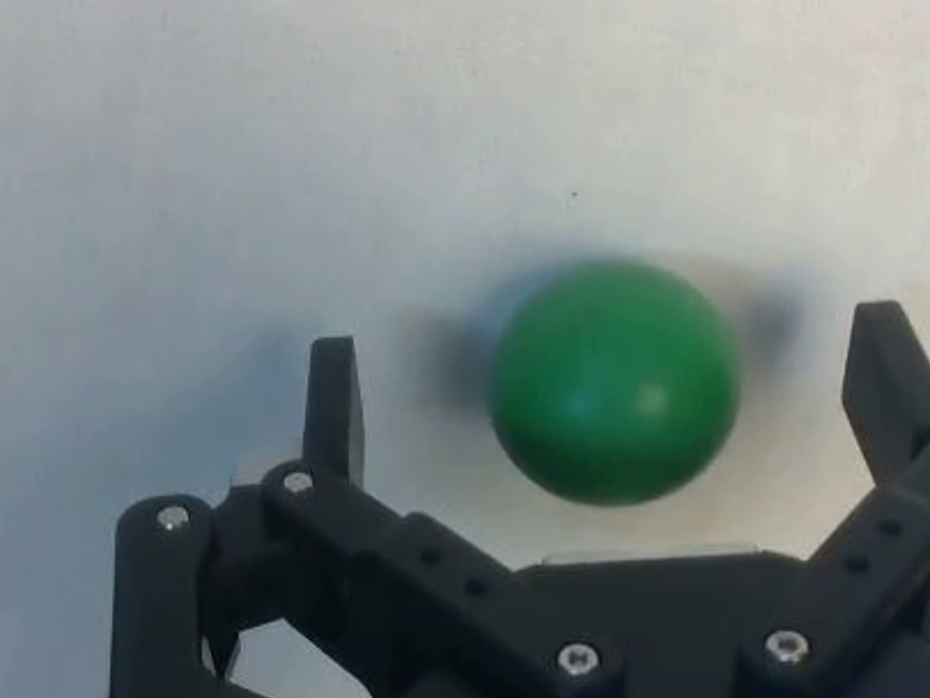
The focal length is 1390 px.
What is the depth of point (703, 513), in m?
0.292
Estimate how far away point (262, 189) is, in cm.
24.9
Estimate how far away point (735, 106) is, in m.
0.238
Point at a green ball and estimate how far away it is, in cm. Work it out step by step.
Pixel: (611, 402)
Endpoints: (492, 384), (738, 384)
Size in pixels = 738 − 492 = 246 px
Physical size ≈ 4.2 cm
Distance from the camera = focal length × physical size / size in pixels = 1390 × 4.2 / 246 = 23.7 cm
